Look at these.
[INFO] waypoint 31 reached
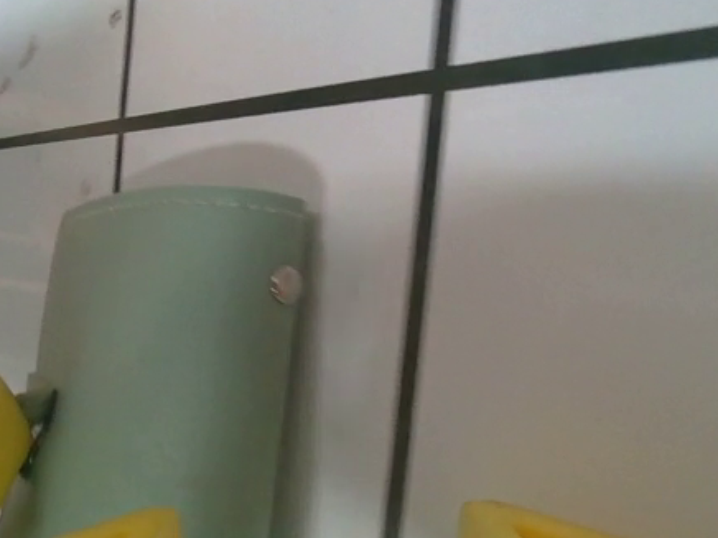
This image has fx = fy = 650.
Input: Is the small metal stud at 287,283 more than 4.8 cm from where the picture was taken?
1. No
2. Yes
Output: 2
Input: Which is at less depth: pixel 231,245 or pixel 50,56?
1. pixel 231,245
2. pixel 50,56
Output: 1
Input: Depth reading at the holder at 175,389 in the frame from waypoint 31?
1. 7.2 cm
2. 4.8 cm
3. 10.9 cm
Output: 3
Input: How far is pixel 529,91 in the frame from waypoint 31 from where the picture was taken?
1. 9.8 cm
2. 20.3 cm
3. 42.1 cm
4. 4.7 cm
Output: 1
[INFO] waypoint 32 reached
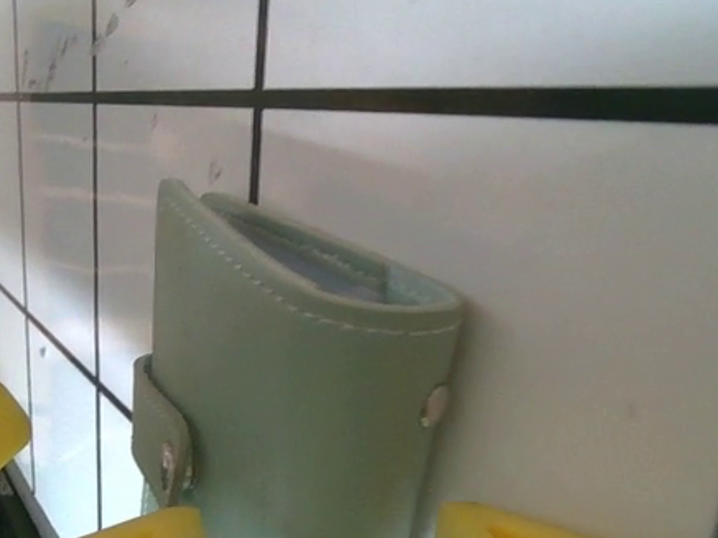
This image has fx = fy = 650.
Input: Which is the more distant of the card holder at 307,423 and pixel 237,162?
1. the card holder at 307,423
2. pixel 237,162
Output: 2
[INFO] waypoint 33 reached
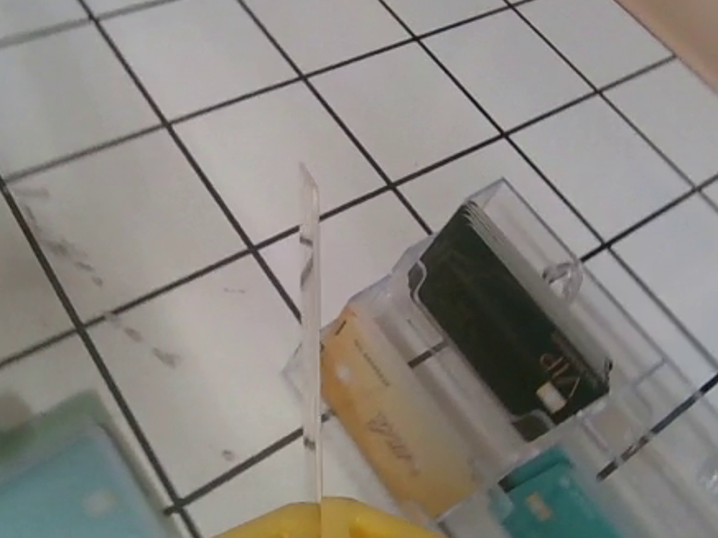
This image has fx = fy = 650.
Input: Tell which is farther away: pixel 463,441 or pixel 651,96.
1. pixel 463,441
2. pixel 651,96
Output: 2
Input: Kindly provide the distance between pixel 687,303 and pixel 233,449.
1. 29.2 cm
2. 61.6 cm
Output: 1
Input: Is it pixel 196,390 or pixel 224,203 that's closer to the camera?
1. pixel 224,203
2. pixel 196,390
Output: 2
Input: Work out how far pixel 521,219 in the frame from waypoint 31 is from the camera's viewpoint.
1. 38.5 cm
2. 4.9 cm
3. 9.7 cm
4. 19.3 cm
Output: 3
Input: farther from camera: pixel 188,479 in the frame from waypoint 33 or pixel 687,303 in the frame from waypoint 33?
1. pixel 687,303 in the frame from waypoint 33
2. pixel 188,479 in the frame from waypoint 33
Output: 1
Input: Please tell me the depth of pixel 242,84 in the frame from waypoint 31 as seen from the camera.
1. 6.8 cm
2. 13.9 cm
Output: 2
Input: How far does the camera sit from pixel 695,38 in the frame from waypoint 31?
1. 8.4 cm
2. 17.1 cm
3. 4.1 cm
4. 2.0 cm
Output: 1
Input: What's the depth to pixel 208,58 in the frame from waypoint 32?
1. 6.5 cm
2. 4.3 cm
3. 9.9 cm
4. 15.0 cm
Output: 4
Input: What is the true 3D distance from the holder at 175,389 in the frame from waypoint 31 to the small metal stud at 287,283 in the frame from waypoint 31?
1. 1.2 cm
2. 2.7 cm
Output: 2
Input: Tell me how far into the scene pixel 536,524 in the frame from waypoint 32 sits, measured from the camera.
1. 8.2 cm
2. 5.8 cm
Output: 1
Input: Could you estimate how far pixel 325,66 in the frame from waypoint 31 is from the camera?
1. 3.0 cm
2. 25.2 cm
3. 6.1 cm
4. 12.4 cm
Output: 4
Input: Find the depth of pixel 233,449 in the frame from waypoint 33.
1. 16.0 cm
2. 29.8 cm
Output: 2
